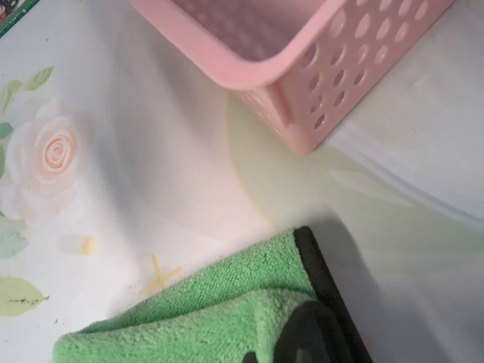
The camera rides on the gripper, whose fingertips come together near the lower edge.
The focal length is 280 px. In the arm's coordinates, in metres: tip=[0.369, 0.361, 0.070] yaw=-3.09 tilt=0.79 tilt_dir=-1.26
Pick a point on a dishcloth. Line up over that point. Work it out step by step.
Dishcloth: pixel (167, 358)
Going straight down, the gripper lands at: (275, 355)
Offset right in the image ≈ -0.057 m
Offset up in the image ≈ -0.008 m
Image right, in the arm's axes = (cos(yaw), sin(yaw)) = (cos(-3.09), sin(-3.09)) = (-0.999, -0.052)
Image up, in the arm's axes = (-sin(yaw), cos(yaw)) = (0.052, -0.999)
Move = offset right · image right + offset up · image up = -0.057 · (-0.999, -0.052) + (-0.008) · (0.052, -0.999) = (0.057, 0.011) m
Goal = tip + move = (0.369, 0.361) + (0.057, 0.011) = (0.426, 0.372) m
Distance to move = √(0.057² + 0.011²) = 0.058 m
Lined up before the move (within 0.02 m)? 0.058 ≥ 0.02, so no
